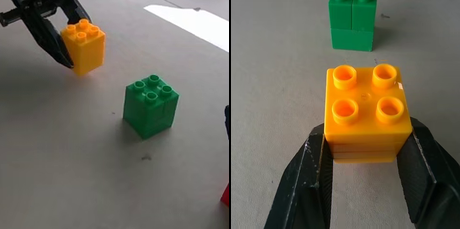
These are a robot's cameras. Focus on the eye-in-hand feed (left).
need width of the yellow cube at <83, 45>
Answer: 36 mm.
